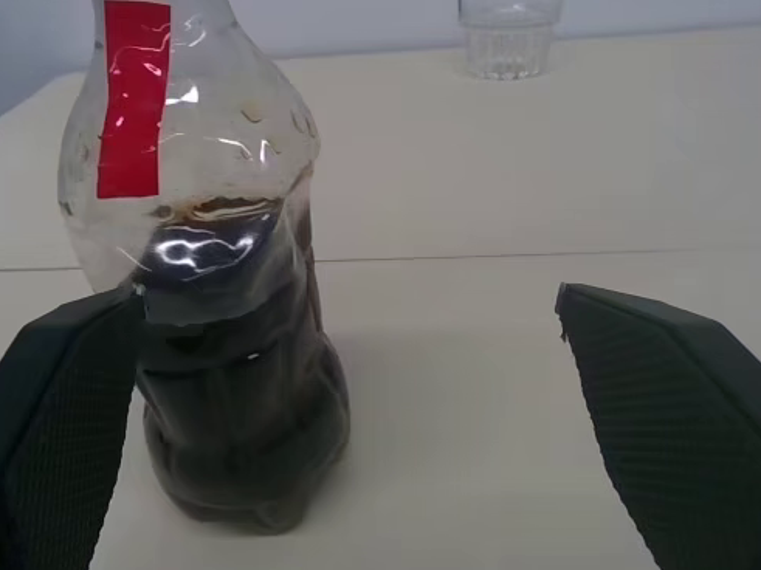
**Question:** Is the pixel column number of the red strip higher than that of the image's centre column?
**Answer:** No.

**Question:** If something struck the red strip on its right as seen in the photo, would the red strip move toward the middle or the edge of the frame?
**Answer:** The edge.

